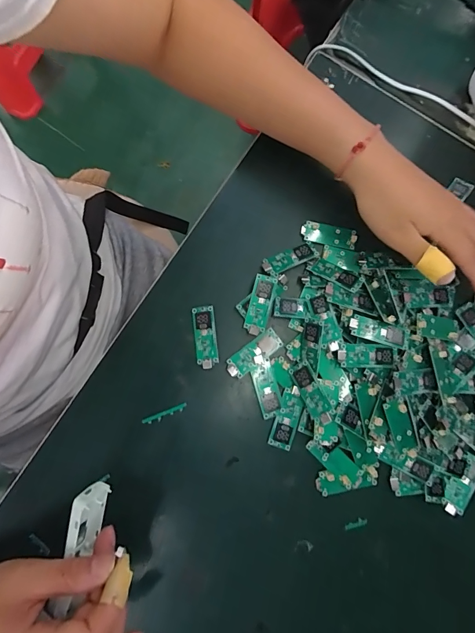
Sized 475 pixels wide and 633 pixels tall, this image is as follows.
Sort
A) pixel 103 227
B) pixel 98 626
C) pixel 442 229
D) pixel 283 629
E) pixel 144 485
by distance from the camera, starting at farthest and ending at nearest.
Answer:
pixel 103 227 → pixel 144 485 → pixel 283 629 → pixel 442 229 → pixel 98 626

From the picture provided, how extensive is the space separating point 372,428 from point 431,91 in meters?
0.329

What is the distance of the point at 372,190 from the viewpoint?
0.273m

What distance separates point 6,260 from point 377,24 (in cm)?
42.3

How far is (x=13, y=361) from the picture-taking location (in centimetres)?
30.6

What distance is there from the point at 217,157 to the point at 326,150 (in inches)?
34.32

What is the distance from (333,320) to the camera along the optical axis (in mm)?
304

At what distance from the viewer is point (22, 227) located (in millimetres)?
202

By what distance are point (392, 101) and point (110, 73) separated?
0.925 metres

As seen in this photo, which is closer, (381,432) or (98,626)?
(98,626)

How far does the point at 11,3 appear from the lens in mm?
171

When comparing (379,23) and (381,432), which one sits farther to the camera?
(379,23)

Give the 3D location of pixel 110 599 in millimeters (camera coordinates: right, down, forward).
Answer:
(-72, 161, 222)

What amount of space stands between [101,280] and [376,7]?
0.418 m

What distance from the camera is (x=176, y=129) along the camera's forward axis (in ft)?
3.462

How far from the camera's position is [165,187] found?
3.728ft

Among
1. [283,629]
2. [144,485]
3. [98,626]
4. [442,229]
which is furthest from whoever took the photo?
[144,485]

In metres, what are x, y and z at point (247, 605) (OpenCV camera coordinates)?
(0.008, 0.229, 0.305)

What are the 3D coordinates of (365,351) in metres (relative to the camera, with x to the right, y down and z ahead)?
(0.106, 0.028, 0.298)

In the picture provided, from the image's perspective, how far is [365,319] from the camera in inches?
12.00

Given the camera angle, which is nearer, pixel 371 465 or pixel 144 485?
pixel 371 465

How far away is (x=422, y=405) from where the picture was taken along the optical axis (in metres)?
0.299

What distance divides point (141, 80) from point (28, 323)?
952 millimetres
